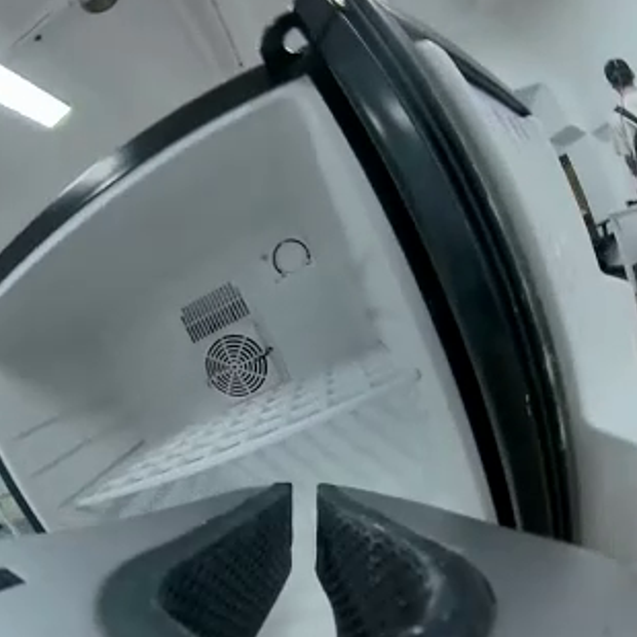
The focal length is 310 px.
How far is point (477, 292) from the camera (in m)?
0.13
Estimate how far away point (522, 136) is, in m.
0.27
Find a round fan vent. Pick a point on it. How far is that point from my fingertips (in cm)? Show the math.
Where the fingertips would meet: pixel (293, 477), depth ≈ 10.7 cm
Round fan vent: pixel (237, 364), depth ≈ 38.0 cm
Ahead = object depth − fingertip depth = 38.0 − 10.7 = 27.3 cm
Right of the fingertips ≈ -8.7 cm
Down from the fingertips ≈ -1.1 cm
Total distance = √(ahead² + right² + down²) = √(27.3² + (-8.7)² + (-1.1)²) = 28.7 cm
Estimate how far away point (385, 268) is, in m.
0.17
